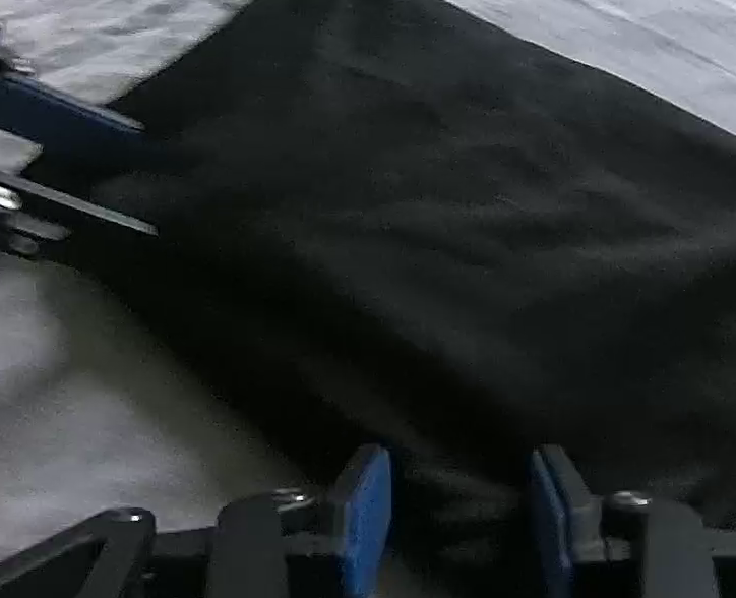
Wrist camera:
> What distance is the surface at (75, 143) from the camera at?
0.228 metres
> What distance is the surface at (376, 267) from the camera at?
0.194 metres
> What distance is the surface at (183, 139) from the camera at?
0.235 metres
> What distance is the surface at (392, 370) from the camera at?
0.177 metres
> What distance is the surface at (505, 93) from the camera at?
0.234 metres
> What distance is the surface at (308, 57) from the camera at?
0.251 metres
